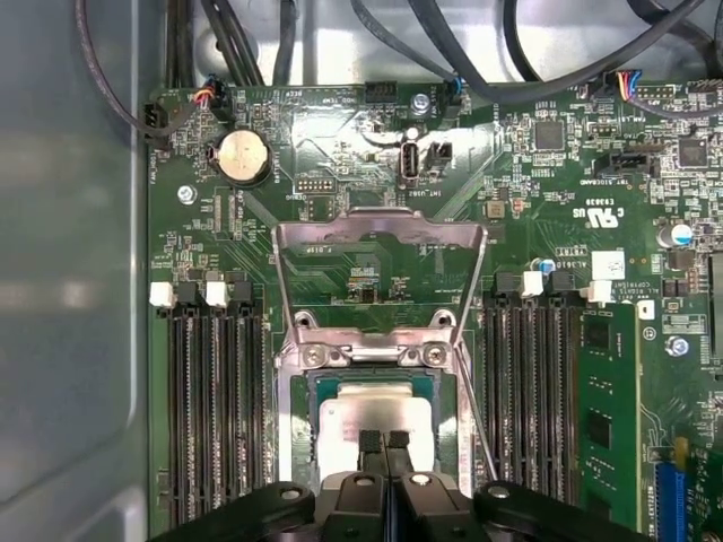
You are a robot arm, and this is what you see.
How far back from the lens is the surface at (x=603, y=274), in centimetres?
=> 17.8 centimetres
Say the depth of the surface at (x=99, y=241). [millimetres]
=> 152 millimetres
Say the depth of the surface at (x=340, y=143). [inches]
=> 7.1 inches
